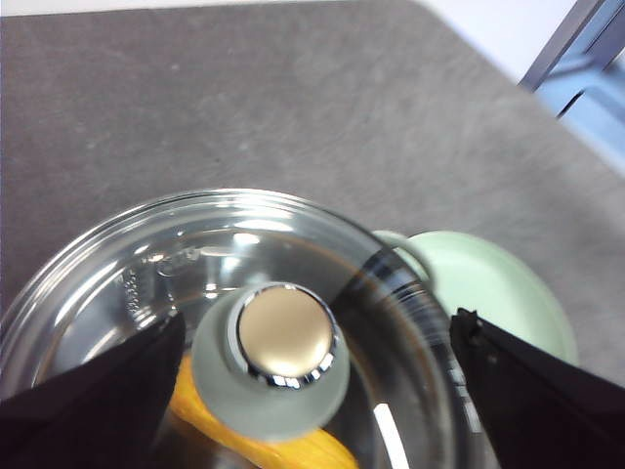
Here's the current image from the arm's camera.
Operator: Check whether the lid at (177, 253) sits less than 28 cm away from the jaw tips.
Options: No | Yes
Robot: Yes
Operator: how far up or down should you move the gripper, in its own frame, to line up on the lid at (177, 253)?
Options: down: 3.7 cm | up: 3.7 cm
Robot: down: 3.7 cm
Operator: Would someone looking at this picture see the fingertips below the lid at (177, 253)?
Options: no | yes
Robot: yes
